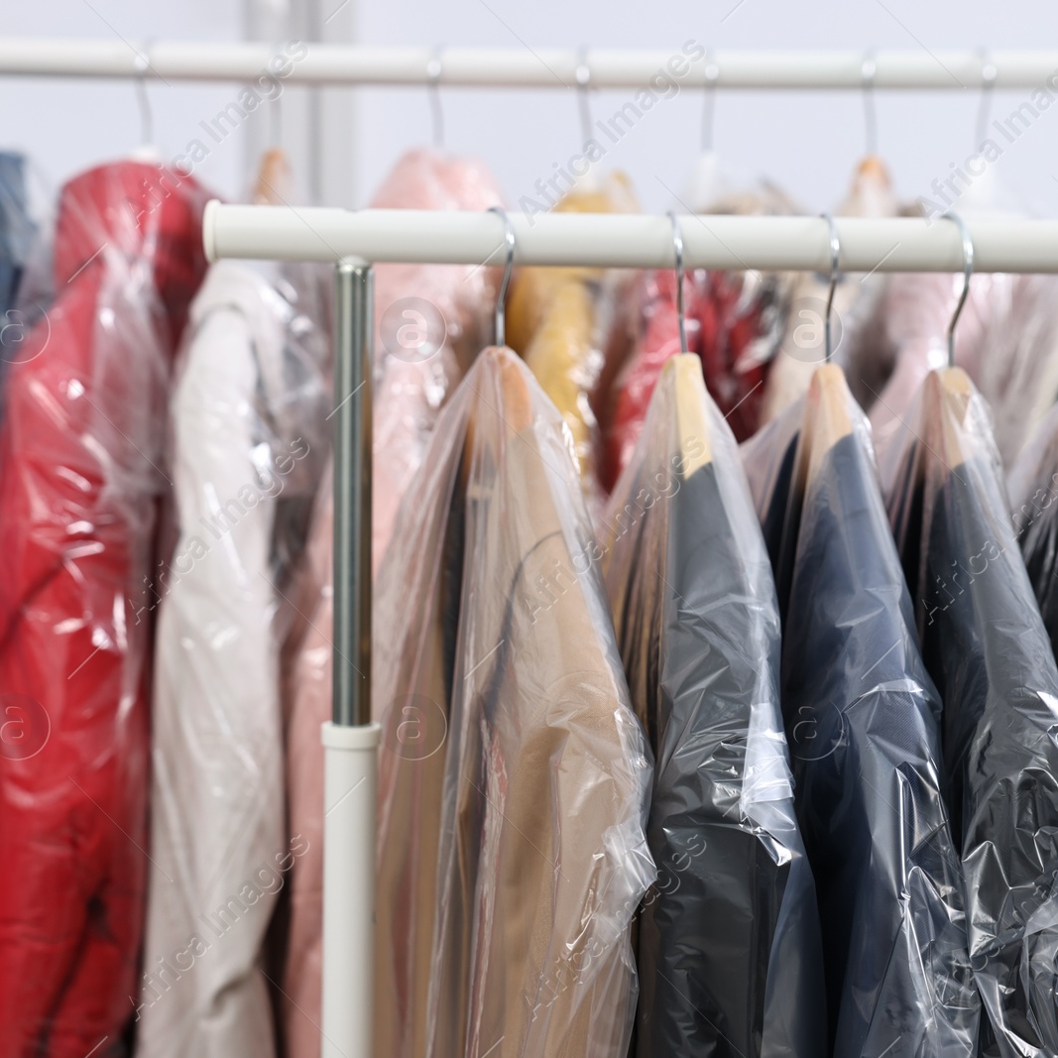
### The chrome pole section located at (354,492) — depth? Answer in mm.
I'd say 754 millimetres.

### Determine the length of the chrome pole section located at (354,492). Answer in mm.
Roughly 228 millimetres.

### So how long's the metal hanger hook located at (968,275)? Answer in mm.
Looks like 74 millimetres.

